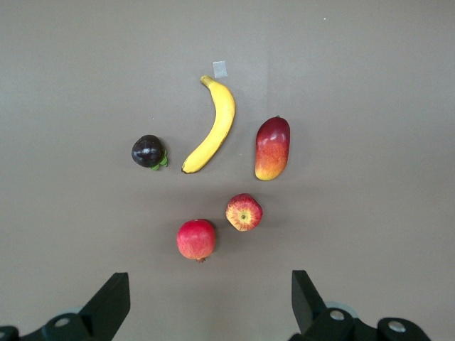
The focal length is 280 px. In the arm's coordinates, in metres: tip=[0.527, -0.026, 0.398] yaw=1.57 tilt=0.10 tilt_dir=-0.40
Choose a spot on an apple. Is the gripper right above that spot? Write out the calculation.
Apple: at (244, 211)
Where the gripper would land: (232, 168)
Error right in the picture ≈ 0.022 m
Error up in the picture ≈ -0.069 m
Picture right, in the arm's axes = (cos(yaw), sin(yaw)) = (cos(1.57), sin(1.57)) = (0.001, 1.000)
Picture up, in the arm's axes = (-sin(yaw), cos(yaw)) = (-1.000, 0.001)
Move = error right × picture right + error up × picture up = 0.022 × (0.001, 1.000) + (-0.069) × (-1.000, 0.001) = (0.069, 0.022) m
Target = tip + move = (0.527, -0.026) + (0.069, 0.022) = (0.596, -0.004) m
Distance to move = √(0.069² + 0.022²) = 0.072 m
Lined up (within 0.02 m)? 0.072 ≥ 0.02, so no
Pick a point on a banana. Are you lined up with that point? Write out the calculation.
Banana: at (201, 155)
Where the gripper would land: (232, 168)
Error right in the picture ≈ -0.057 m
Error up in the picture ≈ 0.030 m
Picture right, in the arm's axes = (cos(yaw), sin(yaw)) = (cos(1.57), sin(1.57)) = (0.001, 1.000)
Picture up, in the arm's axes = (-sin(yaw), cos(yaw)) = (-1.000, 0.001)
Move = error right × picture right + error up × picture up = -0.057 × (0.001, 1.000) + 0.030 × (-1.000, 0.001) = (-0.030, -0.057) m
Target = tip + move = (0.527, -0.026) + (-0.030, -0.057) = (0.497, -0.083) m
Distance to move = √((-0.030)² + (-0.057)²) = 0.064 m
Lined up (within 0.02 m)? 0.064 ≥ 0.02, so no
